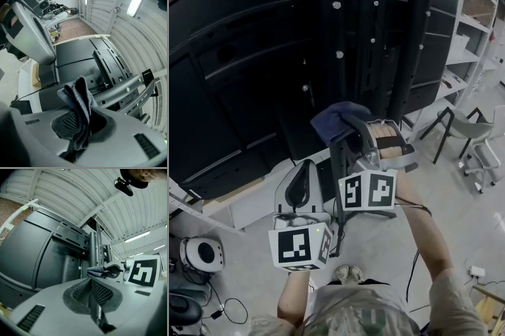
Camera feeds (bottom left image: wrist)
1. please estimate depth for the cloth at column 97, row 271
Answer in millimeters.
Estimated at 151 mm.
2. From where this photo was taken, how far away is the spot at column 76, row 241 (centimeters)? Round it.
Around 27 cm.
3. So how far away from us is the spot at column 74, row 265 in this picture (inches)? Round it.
It's roughly 10 in from the lens.
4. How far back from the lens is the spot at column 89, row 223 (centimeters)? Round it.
The depth is 59 cm.
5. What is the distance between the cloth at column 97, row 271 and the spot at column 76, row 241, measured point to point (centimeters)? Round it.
Best guess: 19 cm.
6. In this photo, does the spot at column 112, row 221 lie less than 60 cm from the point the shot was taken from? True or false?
false
